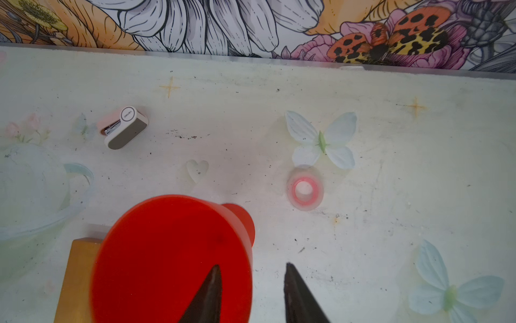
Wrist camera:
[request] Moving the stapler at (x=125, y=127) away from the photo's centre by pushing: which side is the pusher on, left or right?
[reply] right
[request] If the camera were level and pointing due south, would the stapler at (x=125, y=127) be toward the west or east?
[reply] east
